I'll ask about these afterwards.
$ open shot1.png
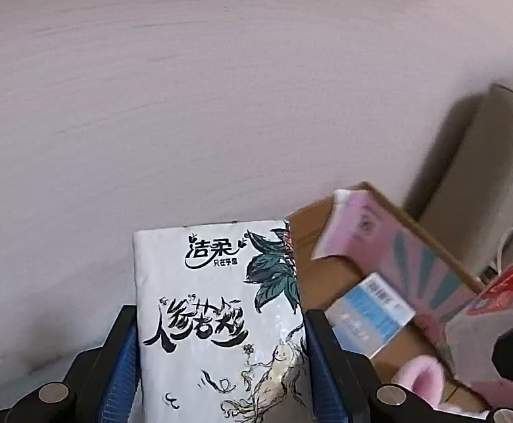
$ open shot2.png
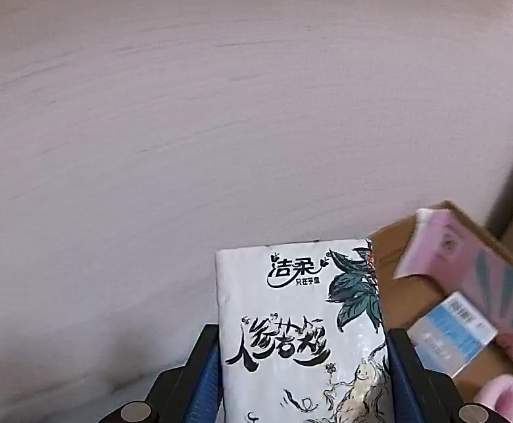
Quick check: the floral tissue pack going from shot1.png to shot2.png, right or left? Right
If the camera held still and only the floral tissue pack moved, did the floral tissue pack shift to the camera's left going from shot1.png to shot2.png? No
